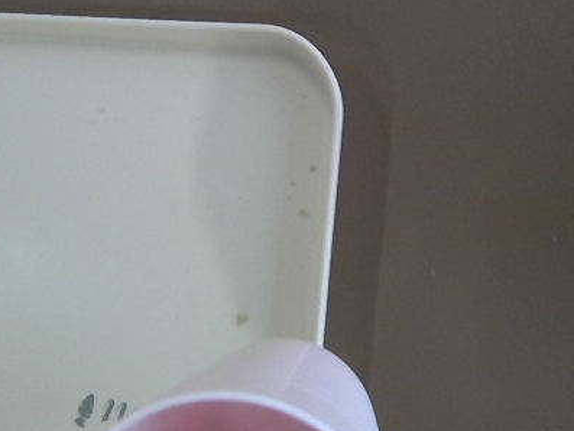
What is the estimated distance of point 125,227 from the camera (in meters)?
0.302

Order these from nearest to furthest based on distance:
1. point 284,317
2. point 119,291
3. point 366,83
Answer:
point 366,83 → point 284,317 → point 119,291

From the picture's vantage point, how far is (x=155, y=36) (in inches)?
11.28

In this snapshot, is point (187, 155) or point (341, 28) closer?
point (341, 28)

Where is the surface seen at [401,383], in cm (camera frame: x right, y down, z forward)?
(4.5, 6.6, 26.4)

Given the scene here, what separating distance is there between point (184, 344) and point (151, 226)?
53 millimetres

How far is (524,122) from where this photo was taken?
0.781 ft

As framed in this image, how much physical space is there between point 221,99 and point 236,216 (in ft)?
0.162

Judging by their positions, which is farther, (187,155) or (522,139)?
(187,155)

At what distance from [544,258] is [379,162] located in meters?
0.071

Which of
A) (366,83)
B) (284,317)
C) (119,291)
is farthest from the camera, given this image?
(119,291)

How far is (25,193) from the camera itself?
320 mm

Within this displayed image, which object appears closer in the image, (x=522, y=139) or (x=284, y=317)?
(x=522, y=139)

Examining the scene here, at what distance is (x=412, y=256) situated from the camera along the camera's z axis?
25.8 cm

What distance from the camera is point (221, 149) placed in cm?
28.1

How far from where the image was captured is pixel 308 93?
265 millimetres

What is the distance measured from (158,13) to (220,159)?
0.070 m

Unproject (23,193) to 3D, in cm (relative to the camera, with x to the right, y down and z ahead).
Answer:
(-12.2, -1.1, 32.0)

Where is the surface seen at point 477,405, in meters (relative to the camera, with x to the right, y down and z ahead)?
(0.072, 0.072, 0.254)

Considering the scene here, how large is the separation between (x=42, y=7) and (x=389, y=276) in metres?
0.199

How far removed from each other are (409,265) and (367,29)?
93 millimetres

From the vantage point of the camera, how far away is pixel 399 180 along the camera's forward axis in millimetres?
257

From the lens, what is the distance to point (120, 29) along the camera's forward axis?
11.45 inches
